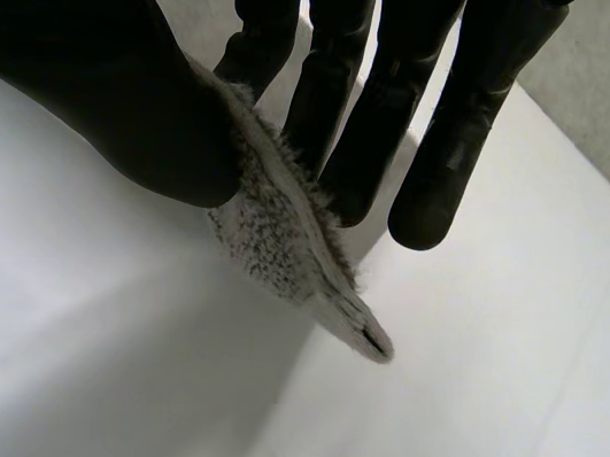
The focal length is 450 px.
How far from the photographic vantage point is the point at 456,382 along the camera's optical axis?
0.307 meters

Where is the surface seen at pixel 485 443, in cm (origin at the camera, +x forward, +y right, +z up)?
(29.4, 11.5, -13.8)

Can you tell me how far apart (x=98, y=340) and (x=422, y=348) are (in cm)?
20.4

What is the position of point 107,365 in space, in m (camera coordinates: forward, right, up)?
(0.203, -0.092, -0.064)

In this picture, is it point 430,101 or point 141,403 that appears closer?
point 141,403

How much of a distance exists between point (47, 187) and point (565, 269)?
45.9cm

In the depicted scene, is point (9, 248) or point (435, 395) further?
point (435, 395)

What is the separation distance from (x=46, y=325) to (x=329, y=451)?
0.510 ft

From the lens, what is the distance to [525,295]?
0.397 m

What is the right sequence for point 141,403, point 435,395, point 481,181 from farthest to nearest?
point 481,181
point 435,395
point 141,403

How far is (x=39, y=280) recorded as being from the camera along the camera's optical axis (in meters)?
0.205

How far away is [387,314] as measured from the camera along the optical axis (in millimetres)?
307

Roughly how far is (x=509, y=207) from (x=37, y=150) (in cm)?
42.0

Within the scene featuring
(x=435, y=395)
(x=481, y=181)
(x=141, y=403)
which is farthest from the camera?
(x=481, y=181)

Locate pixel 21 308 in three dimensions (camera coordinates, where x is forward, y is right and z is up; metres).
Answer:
(0.196, -0.129, -0.036)

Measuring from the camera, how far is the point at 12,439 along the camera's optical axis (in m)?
0.176

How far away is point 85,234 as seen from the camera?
22.7 centimetres

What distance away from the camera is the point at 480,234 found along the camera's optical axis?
41.3cm

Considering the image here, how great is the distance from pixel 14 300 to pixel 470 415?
0.907 ft

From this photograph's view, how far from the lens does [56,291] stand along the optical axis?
20.7 centimetres

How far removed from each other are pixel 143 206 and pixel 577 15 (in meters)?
0.635

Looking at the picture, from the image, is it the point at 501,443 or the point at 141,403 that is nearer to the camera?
the point at 141,403

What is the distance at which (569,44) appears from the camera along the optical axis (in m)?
0.630
